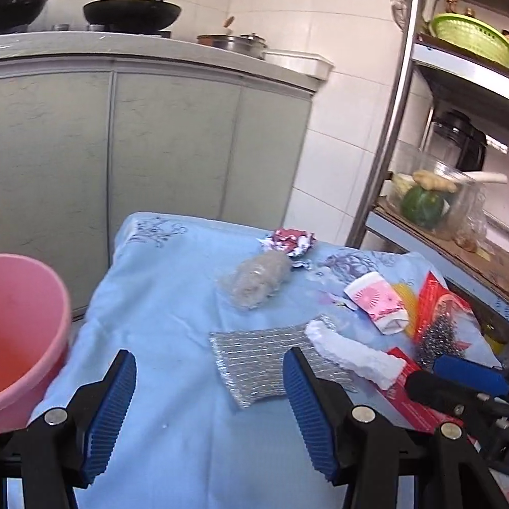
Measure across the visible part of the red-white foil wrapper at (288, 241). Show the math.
Real size ≈ 5.5 cm
Edge pixels: (268, 237), (310, 247)
Size in the image = sqrt((310 - 268)^2 + (247 - 237)^2) = 43 px
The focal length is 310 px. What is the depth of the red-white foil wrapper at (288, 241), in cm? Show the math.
Distance = focal length * real size / size in the image = 310 * 5.5 / 43 = 39.7 cm
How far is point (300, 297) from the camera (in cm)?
36.1
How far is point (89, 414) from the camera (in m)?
0.077
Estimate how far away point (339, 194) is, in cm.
108.0
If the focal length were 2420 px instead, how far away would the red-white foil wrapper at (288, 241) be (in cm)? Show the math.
Distance = focal length * real size / size in the image = 2420 * 5.5 / 43 = 309.5 cm
